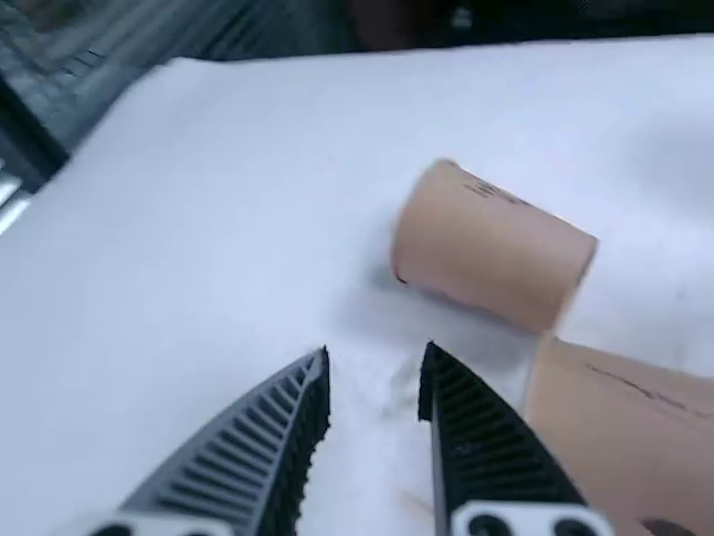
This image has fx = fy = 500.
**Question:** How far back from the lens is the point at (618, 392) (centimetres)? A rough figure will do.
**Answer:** Somewhere near 17 centimetres.

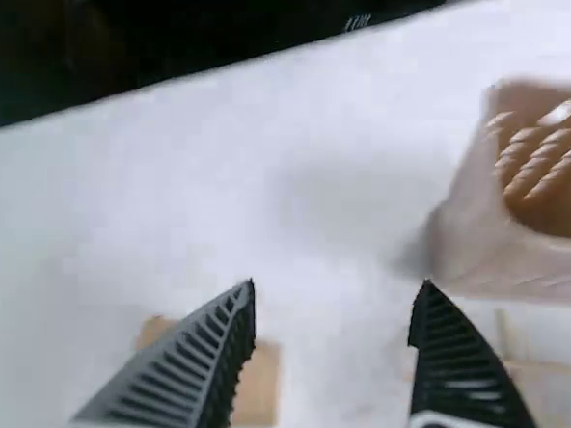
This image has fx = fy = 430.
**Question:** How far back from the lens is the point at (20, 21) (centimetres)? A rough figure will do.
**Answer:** Somewhere near 75 centimetres.

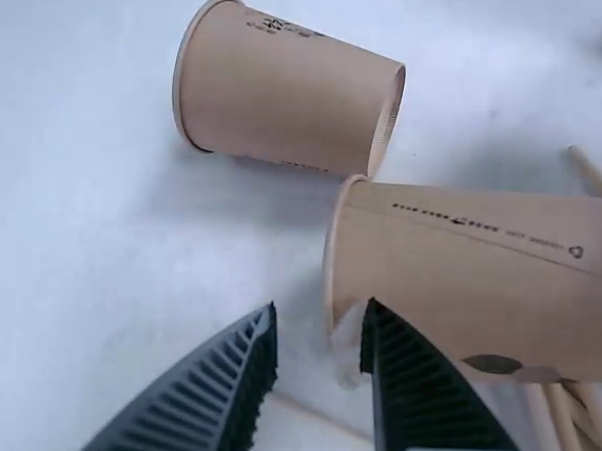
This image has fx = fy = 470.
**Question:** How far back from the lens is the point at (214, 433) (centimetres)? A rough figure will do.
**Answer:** Somewhere near 8 centimetres.

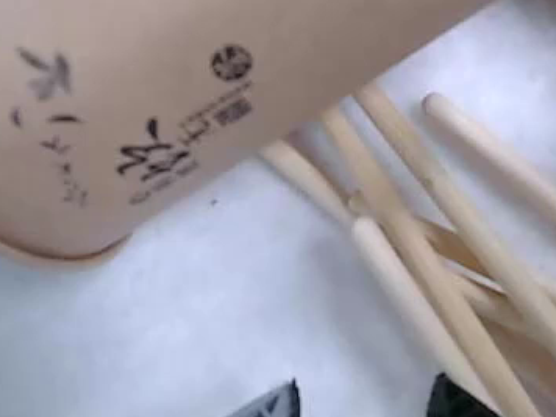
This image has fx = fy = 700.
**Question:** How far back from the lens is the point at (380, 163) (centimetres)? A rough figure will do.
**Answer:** Somewhere near 14 centimetres.

